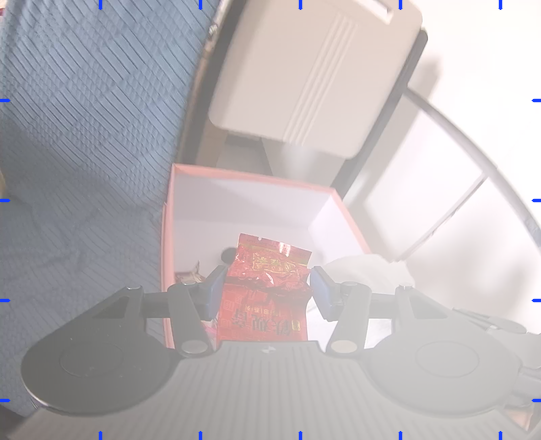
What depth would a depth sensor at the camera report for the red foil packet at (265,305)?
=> About 13.6 centimetres.
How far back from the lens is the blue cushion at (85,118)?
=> About 28.2 centimetres.
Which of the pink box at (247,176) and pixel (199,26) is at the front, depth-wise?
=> Pixel (199,26).
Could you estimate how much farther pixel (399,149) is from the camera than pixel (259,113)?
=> About 17.1 centimetres.
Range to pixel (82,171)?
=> About 33.6 centimetres.
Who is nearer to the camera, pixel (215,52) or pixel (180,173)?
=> Pixel (215,52).
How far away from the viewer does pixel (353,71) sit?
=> About 34.9 centimetres.
